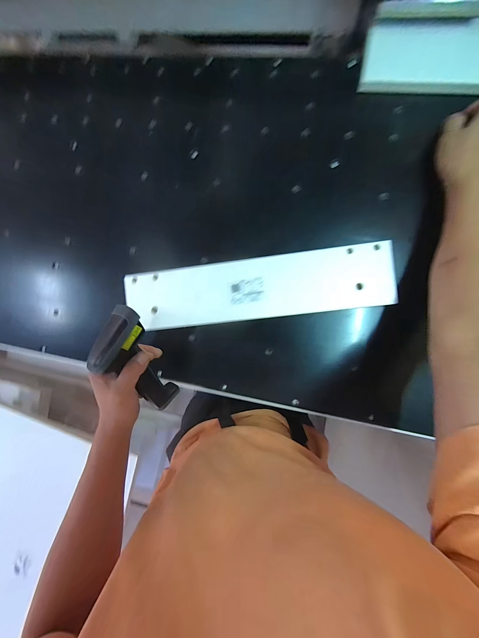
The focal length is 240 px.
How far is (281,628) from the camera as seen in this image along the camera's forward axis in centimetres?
16.1

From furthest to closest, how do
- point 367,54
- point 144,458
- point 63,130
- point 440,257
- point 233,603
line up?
point 144,458 → point 63,130 → point 367,54 → point 440,257 → point 233,603

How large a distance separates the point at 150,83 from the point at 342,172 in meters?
0.395

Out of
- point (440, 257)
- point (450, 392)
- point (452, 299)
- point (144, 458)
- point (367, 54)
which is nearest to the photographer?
point (450, 392)

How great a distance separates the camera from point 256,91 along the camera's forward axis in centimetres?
41.5

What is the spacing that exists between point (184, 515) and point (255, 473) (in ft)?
0.338

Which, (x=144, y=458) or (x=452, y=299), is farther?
(x=144, y=458)

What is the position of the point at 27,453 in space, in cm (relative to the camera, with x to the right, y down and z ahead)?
(-65.8, 41.8, 73.8)

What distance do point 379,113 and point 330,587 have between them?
0.592 meters

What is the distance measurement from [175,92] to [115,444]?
605 mm

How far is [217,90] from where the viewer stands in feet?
1.404

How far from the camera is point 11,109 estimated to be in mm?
492

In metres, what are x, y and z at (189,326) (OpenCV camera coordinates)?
(-0.090, 0.013, 0.422)

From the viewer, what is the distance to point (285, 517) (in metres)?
0.251

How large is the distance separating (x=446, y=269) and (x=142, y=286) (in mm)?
456

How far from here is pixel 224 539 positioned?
0.245m

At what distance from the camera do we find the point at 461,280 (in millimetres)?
286

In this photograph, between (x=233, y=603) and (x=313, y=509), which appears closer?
(x=233, y=603)

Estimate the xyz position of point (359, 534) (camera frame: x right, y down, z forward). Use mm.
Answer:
(102, 184, 203)

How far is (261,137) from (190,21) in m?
0.604

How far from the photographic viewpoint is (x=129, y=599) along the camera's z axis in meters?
0.208

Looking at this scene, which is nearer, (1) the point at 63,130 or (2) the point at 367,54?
(2) the point at 367,54

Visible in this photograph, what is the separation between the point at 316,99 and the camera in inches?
15.60
